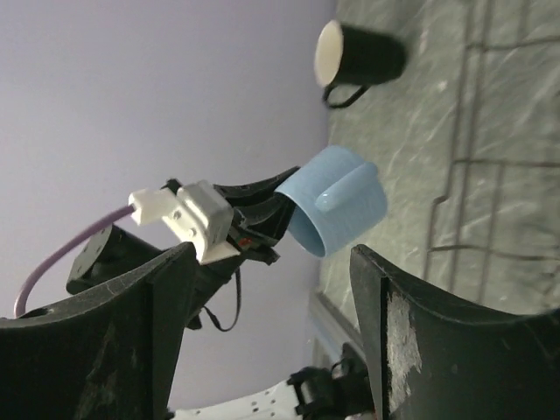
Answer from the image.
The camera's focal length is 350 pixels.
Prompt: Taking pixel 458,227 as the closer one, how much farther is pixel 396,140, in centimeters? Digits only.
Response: 10.7

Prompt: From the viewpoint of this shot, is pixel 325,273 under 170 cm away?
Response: Yes

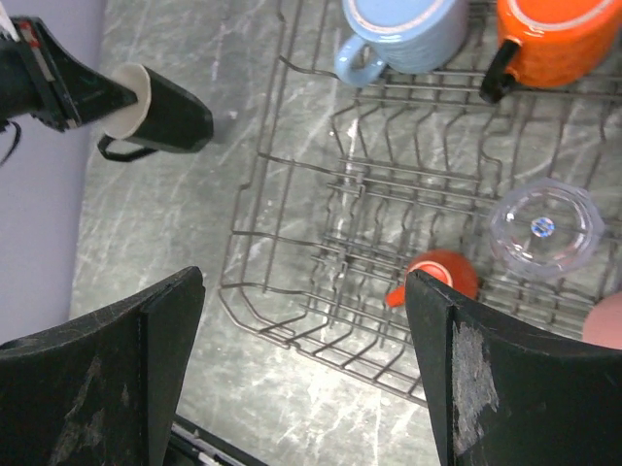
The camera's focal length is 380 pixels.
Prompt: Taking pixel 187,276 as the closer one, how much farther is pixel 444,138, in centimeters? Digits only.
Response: 25.1

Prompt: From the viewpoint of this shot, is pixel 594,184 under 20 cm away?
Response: No

